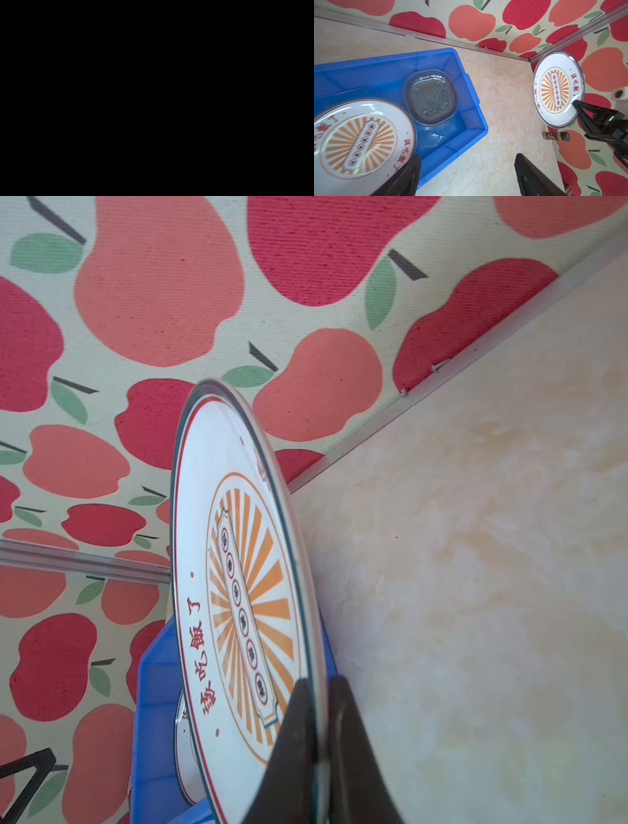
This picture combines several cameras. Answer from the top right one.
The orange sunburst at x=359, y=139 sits 257 mm from the gripper's fingertips.
